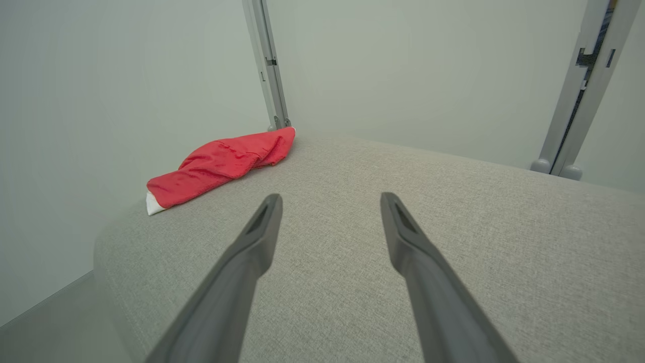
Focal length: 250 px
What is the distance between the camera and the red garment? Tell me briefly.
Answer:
Roughly 437 mm.
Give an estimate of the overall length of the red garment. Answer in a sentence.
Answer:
I'd guess 294 mm.
